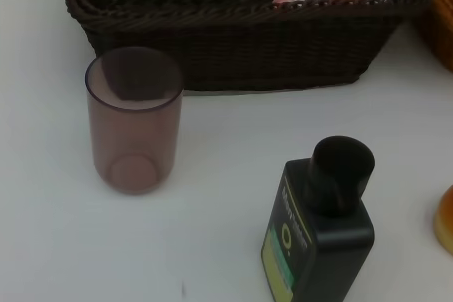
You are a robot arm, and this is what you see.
A hand sweeping in sideways from the right side of the frame would come level with which one first, the mauve cup or the dark grey pump bottle at x=318, y=235?
a: the mauve cup b: the dark grey pump bottle
b
If I put my fingers on the right side of the mauve cup, from the camera's view, are they between the mauve cup and the dark grey pump bottle at x=318, y=235?
a: yes b: no
a
